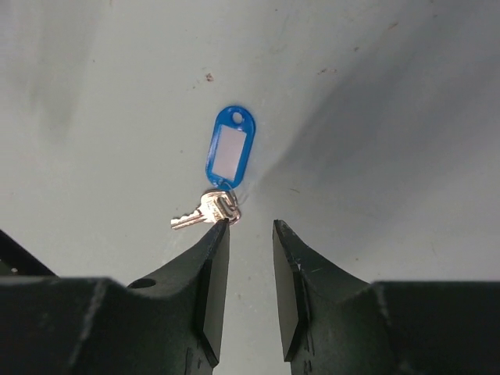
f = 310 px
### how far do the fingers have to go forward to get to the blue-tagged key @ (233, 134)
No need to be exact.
5 centimetres

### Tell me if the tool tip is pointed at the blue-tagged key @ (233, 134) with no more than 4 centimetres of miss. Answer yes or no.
Yes

